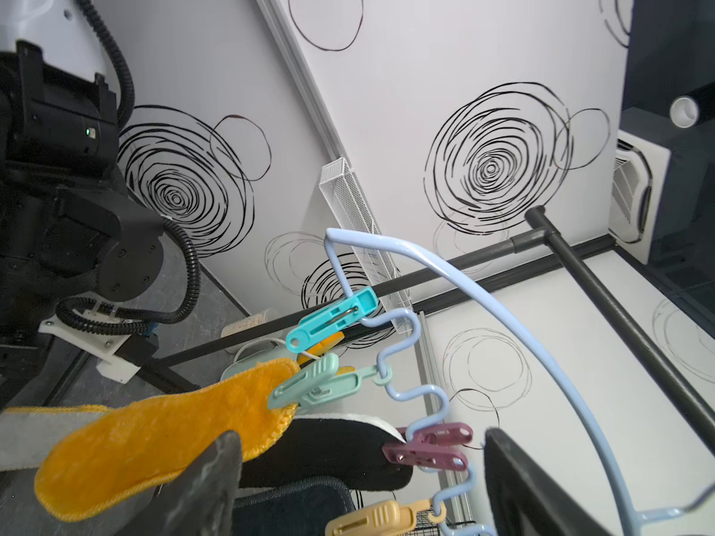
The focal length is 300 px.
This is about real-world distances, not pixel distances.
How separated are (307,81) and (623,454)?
81.8cm

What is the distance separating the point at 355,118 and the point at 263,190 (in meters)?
0.246

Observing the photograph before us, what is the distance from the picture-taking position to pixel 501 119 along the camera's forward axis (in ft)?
1.950

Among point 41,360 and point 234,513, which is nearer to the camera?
point 41,360

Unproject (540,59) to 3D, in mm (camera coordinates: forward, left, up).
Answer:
(537, -334, 354)

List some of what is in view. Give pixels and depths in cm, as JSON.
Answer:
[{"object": "purple peg", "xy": [426, 448], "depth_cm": 22.6}]

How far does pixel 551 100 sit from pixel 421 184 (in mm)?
287

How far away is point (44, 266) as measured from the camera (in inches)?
9.09

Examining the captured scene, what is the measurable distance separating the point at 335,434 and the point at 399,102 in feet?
1.754

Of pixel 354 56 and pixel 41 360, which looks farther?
pixel 354 56

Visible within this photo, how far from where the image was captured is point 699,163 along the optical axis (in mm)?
1902

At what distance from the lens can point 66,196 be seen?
223 millimetres

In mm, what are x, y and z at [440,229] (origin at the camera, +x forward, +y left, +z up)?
(741, -207, 90)

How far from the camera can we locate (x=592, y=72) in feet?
1.812

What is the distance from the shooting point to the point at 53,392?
378 mm

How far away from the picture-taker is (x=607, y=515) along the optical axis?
0.473 meters

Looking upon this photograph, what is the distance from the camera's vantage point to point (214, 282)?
730 mm

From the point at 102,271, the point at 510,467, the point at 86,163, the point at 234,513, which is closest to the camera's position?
the point at 510,467
